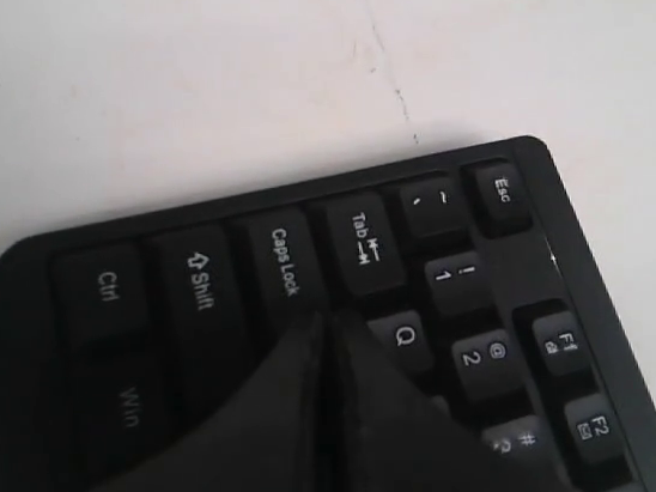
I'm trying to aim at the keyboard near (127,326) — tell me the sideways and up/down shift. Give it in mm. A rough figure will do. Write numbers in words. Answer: Left by forty millimetres; up by ten millimetres
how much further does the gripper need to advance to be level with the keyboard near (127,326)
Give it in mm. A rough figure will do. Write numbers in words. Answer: Six millimetres
